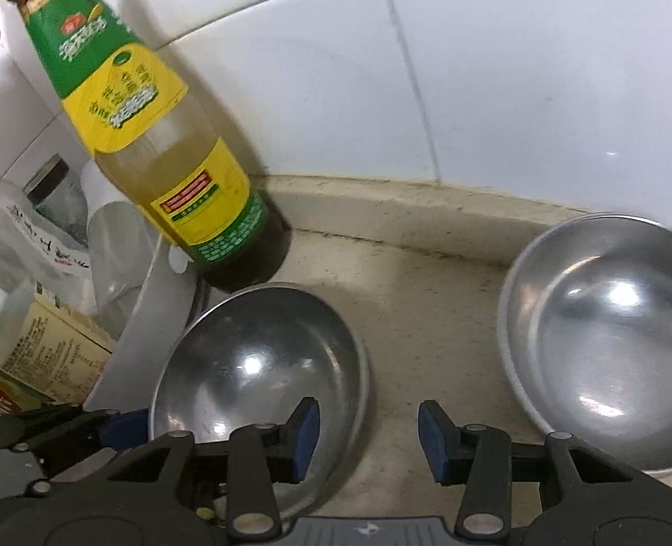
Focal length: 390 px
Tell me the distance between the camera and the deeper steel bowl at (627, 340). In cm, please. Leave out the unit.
13.5
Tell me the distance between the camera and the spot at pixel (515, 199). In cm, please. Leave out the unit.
18.8
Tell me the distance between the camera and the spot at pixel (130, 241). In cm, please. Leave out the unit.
26.9
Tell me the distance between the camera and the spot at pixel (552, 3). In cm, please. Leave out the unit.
10.1
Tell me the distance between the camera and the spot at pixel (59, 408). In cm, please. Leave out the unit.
16.3
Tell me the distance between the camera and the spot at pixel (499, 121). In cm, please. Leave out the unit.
15.9
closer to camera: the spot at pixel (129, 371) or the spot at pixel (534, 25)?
spot at pixel (534, 25)
